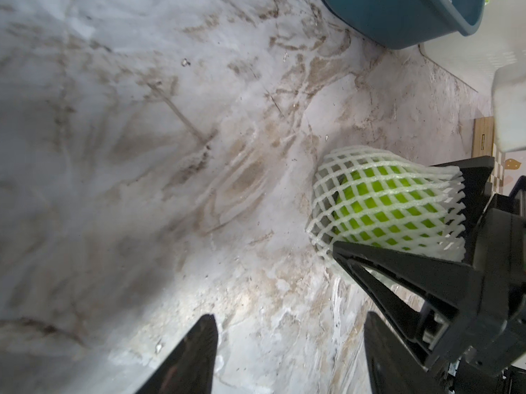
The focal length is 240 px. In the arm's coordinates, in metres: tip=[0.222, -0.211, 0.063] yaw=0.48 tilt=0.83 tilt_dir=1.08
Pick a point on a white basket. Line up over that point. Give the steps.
White basket: at (525, 26)
Going straight down, the gripper lands at: (232, 285)
Gap right in the picture: about 0.200 m
Gap up in the picture: about 0.166 m
Picture right, in the arm's axes = (cos(yaw), sin(yaw)) = (cos(0.48), sin(0.48)) = (0.887, 0.462)
Picture up, in the arm's axes = (-sin(yaw), cos(yaw)) = (-0.462, 0.887)
Move = gap right * picture right + gap up * picture up = 0.200 * (0.887, 0.462) + 0.166 * (-0.462, 0.887) = (0.101, 0.240) m
Target = tip + move = (0.222, -0.211) + (0.101, 0.240) = (0.323, 0.029) m
Distance to move = sqrt(0.101^2 + 0.240^2) = 0.260 m
Lined up already (within 0.02 m)? 0.260 >= 0.02, so no
